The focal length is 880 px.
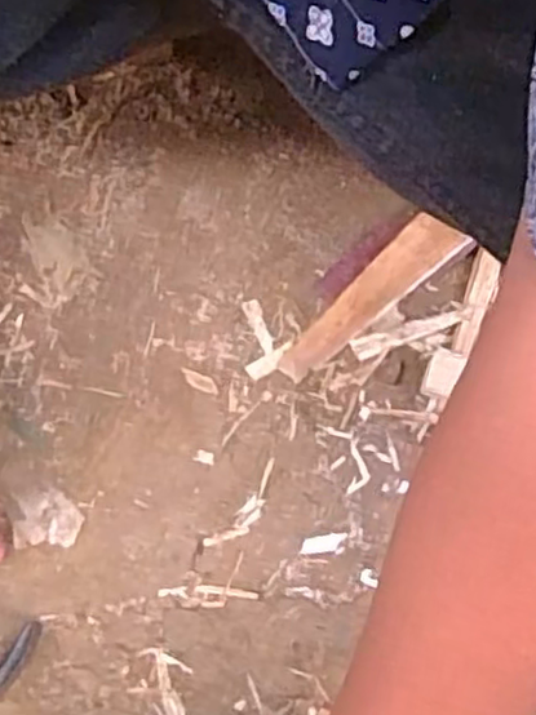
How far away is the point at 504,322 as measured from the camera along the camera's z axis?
0.260 meters

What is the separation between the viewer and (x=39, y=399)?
52.0cm

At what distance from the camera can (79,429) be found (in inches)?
20.32

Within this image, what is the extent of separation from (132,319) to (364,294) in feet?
0.461

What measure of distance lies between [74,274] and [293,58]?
0.255m

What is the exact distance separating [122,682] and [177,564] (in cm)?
6.8

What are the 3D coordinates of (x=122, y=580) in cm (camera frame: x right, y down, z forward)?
(-8.0, 12.3, 48.8)

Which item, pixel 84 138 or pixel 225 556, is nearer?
pixel 225 556

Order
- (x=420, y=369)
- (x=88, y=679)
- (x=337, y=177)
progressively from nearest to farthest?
(x=88, y=679) < (x=420, y=369) < (x=337, y=177)

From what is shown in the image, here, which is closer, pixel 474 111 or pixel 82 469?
pixel 474 111

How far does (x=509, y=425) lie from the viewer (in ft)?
0.829

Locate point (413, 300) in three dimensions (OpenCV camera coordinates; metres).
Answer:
(0.091, -0.035, 0.546)

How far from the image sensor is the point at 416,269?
0.542 m

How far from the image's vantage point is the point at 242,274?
552mm

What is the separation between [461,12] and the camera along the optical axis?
29.5 cm

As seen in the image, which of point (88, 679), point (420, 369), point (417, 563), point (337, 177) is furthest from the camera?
point (337, 177)

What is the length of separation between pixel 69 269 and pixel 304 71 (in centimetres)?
25.6

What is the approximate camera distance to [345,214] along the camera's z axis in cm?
57.3

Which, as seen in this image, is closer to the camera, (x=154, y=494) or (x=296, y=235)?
(x=154, y=494)

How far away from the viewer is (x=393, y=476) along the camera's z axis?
1.655 ft

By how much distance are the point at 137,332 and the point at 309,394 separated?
10.9 cm

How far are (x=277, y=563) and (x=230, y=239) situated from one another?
0.204 meters

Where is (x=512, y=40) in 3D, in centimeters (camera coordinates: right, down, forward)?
(8.0, -10.3, 28.8)
